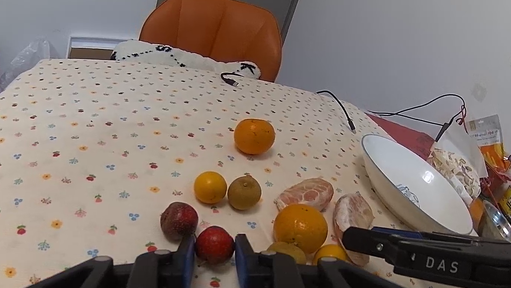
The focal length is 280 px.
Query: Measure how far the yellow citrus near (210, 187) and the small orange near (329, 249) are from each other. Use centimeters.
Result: ~9.9 cm
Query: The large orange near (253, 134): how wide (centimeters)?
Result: ~4.3 cm
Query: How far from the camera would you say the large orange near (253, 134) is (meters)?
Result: ~0.271 m
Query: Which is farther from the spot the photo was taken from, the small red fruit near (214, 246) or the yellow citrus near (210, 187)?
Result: The yellow citrus
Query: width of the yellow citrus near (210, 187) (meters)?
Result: ~0.025 m
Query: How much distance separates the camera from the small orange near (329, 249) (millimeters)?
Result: ~179 mm
